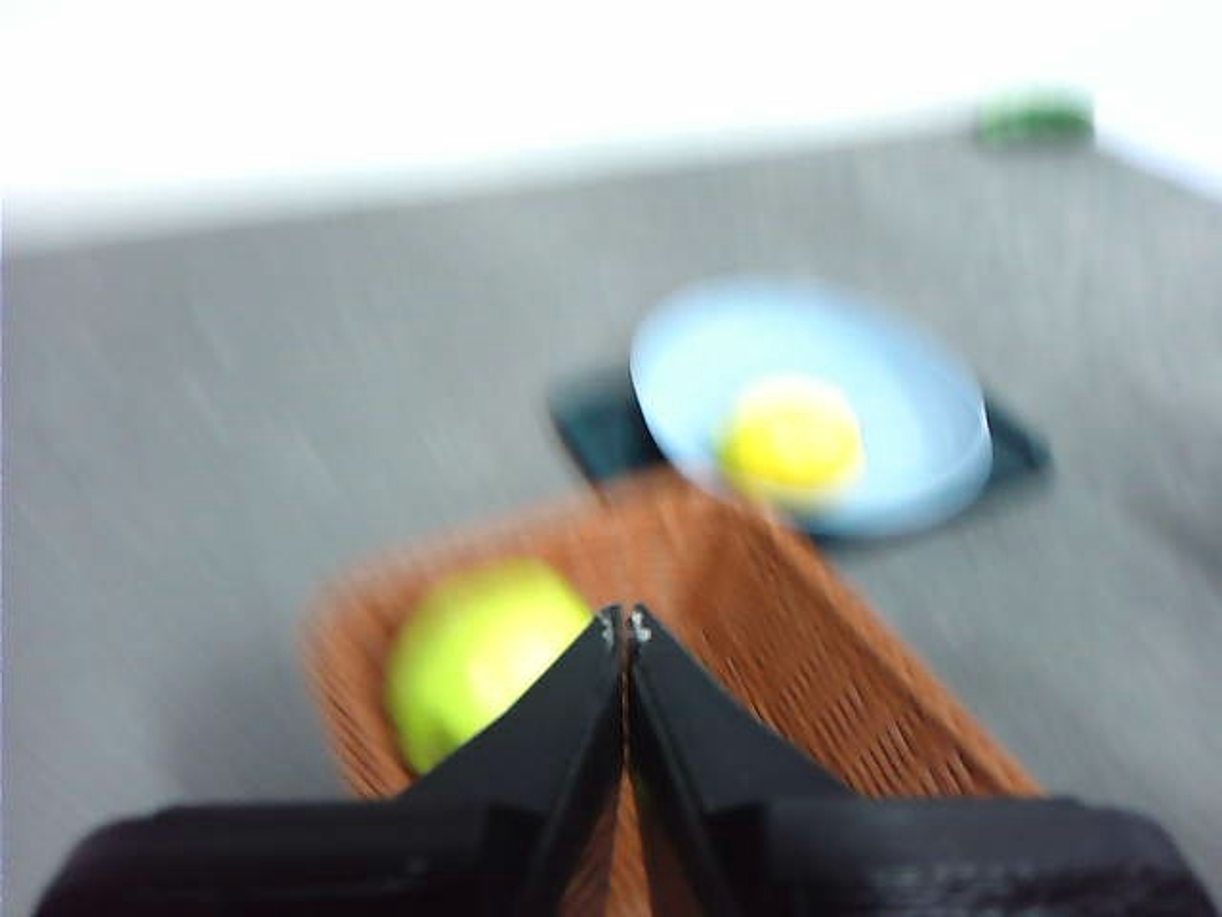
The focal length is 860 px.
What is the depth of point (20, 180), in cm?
61.0
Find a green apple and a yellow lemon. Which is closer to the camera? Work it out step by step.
Green apple: at (480, 652), depth ≈ 27.7 cm
Yellow lemon: at (793, 436), depth ≈ 43.6 cm
Comparison: 27.7 < 43.6
Closer: green apple
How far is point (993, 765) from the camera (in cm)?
28.4
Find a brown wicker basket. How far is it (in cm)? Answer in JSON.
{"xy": [764, 612], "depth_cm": 36.2}
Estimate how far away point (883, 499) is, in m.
0.477
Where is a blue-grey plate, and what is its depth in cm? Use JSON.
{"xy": [917, 409], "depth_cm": 53.8}
